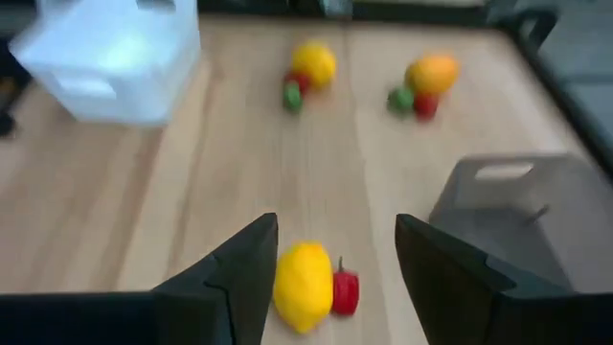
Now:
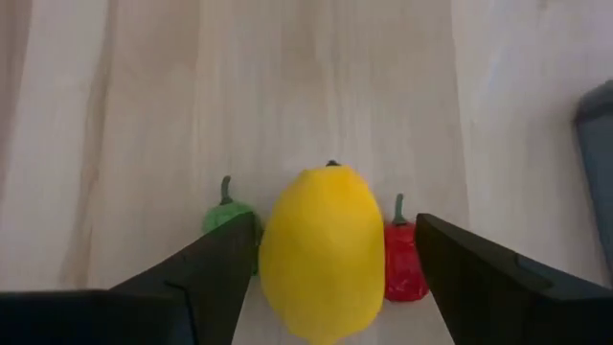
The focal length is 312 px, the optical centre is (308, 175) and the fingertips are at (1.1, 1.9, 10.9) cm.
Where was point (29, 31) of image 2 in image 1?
[151, 178]
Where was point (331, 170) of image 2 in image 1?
[310, 242]
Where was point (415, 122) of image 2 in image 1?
[347, 220]
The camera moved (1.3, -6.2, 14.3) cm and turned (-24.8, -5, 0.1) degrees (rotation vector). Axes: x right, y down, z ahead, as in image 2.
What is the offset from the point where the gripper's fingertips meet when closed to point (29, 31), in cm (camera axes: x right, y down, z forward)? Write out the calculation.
Match in image 1: (151, 178)
Lens distortion: small
Corrected for the turn = (151, 178) rotated by (24.8, 5, -0.1) degrees = (171, 38)
Parallax in x = 171 - 29 = 142 px
Pixels from centre = 171 - 308 = -137 px
Depth = (focal length * move right - pixels from centre * move ahead) / parallax = (312 * 1.3 - (-137) * 14.3) / 142 = (405.6 - (-1959.1)) / 142 = 2364.7 / 142 = 16.7 cm
Right of the camera ~ -15.1 cm
Down from the camera ~ -7.8 cm
Offset = (right, down, depth) - fingertips = (-15.1, -7.8, 16.7) - (1.1, 1.9, 10.9) = (-16.2, -9.7, 5.8) cm
Would the fingertips close on that exact spot? no
